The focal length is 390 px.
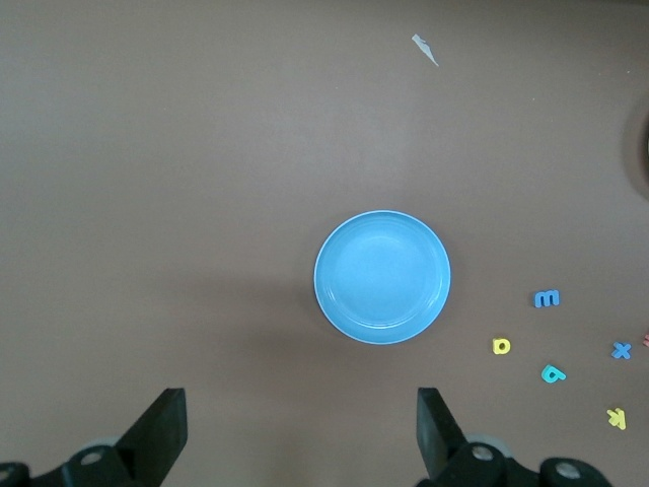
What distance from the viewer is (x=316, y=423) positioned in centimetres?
61.8

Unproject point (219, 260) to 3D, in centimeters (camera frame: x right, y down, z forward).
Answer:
(-16.1, 1.8, 58.6)

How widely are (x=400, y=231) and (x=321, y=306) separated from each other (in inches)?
6.23

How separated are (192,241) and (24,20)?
377 millimetres

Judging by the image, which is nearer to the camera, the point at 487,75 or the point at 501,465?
the point at 501,465

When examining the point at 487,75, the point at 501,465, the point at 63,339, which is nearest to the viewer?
the point at 501,465

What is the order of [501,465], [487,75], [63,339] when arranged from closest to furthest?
1. [501,465]
2. [487,75]
3. [63,339]

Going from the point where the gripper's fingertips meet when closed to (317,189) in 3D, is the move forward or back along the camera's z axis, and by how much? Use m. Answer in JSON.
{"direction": "forward", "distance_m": 0.411}

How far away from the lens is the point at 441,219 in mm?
583

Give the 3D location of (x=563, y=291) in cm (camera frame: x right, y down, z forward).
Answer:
(36.2, 6.7, 59.8)

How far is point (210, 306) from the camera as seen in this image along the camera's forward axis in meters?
0.594

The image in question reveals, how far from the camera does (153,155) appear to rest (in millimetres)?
566

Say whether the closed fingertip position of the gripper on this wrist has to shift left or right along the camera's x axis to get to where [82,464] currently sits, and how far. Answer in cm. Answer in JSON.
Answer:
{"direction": "left", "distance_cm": 5.3}

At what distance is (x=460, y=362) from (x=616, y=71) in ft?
1.581

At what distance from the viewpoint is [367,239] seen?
580 millimetres

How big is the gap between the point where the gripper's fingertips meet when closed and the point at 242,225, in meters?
0.442

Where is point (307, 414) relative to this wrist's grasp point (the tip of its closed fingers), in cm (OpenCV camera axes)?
(-2.1, 19.9, 45.2)

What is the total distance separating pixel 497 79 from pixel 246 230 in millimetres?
423

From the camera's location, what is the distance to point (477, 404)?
619mm

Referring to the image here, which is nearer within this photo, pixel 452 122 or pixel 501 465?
pixel 501 465

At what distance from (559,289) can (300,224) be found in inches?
16.03

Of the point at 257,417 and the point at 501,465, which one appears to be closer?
the point at 501,465

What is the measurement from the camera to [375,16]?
1.795 ft

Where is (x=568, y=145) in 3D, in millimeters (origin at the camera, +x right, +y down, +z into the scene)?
(353, -150, 572)

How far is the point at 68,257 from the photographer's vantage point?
582 millimetres

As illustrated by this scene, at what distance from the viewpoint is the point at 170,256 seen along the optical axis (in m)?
0.584

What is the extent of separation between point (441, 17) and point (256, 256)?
0.431 meters
